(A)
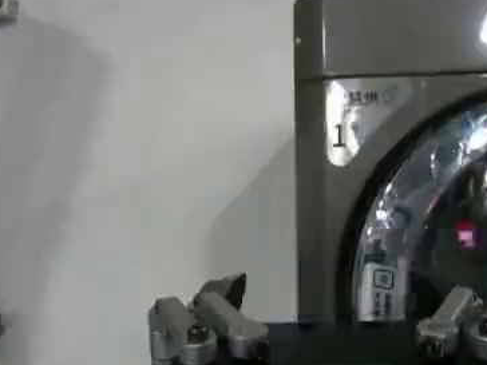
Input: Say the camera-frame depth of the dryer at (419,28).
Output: 21.5 centimeters
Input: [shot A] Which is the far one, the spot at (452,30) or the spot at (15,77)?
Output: The spot at (15,77)
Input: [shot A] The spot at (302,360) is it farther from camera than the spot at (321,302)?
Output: No
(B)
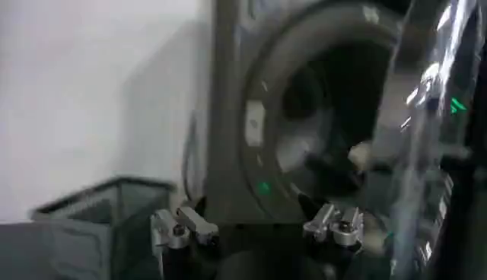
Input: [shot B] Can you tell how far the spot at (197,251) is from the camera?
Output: 12.7 centimeters
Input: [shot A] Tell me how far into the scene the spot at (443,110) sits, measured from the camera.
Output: 20.9 centimeters
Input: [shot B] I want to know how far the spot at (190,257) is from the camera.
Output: 12.3 centimeters
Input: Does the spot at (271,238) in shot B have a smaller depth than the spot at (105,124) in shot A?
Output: Yes
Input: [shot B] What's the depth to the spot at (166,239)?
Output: 13.0 centimeters
